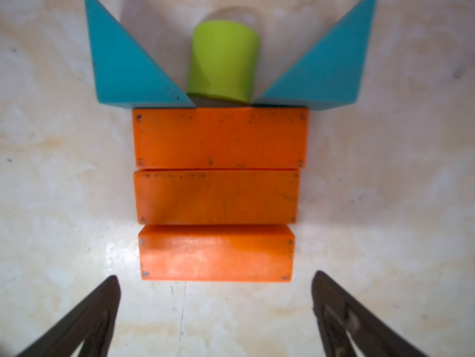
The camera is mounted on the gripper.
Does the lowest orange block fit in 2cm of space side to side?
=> No.
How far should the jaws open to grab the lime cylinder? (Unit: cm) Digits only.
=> 3.3
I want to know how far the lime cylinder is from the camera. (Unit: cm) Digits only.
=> 9.4
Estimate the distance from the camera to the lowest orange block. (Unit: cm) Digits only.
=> 11.1
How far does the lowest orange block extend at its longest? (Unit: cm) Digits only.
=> 8.7
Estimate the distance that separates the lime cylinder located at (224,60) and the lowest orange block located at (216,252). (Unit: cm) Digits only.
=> 9.2
